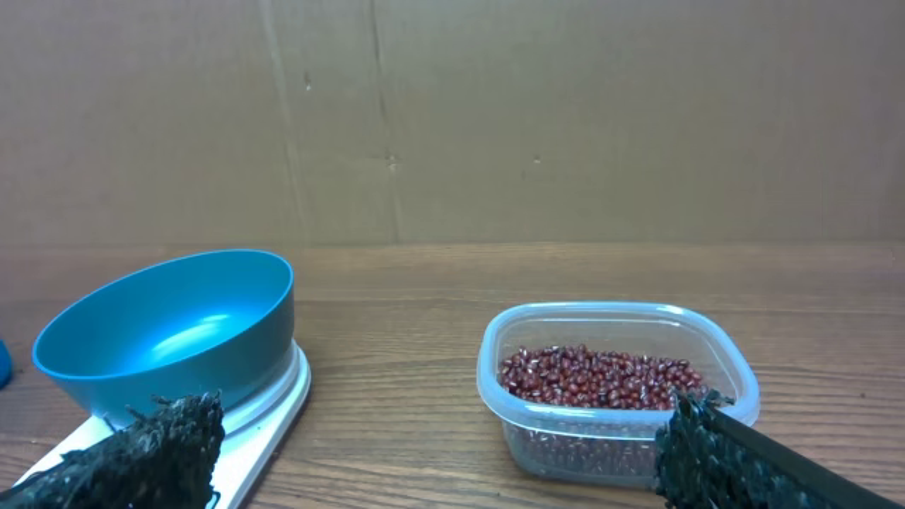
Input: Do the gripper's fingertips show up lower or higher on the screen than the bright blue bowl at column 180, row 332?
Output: lower
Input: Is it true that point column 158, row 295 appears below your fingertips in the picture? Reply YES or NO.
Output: NO
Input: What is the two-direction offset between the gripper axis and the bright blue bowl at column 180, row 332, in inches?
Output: left: 9.3 inches / down: 6.2 inches
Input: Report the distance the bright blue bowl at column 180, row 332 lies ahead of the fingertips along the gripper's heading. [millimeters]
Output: approx. 257 millimeters
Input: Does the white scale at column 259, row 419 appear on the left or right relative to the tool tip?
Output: left
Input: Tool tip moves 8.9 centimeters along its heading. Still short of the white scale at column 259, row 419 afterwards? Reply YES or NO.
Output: YES
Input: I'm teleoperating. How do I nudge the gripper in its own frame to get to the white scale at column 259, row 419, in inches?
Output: left: 5.4 inches / down: 6.8 inches / forward: 6.9 inches
